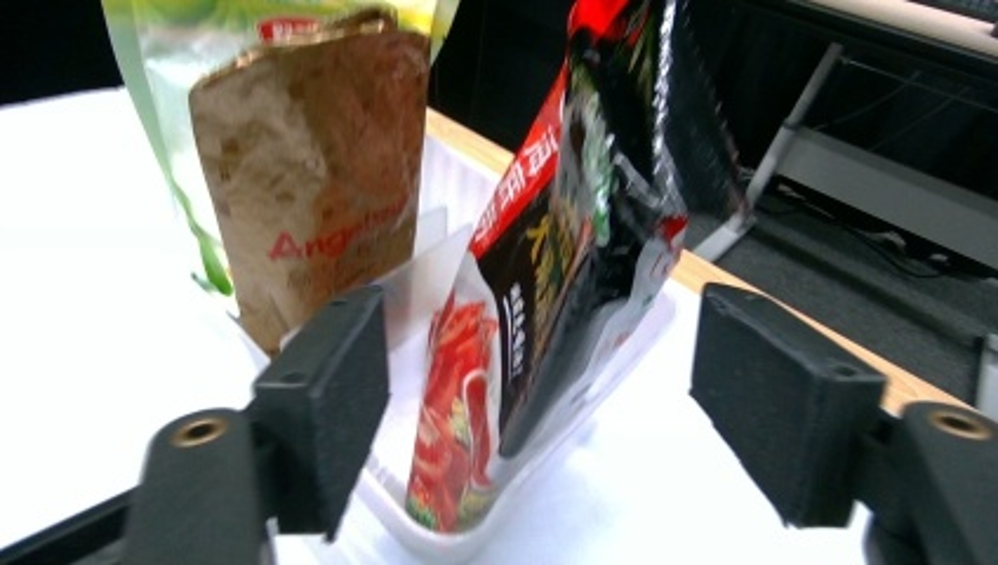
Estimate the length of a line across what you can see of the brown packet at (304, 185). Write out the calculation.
Real size ≈ 8.3 cm
Edges: (215, 208), (420, 156)
Size in the image = √((420 - 215)² + (208 - 156)²) = 211 px
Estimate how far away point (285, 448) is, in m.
0.067
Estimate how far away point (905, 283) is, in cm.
161.6
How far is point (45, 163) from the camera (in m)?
0.370
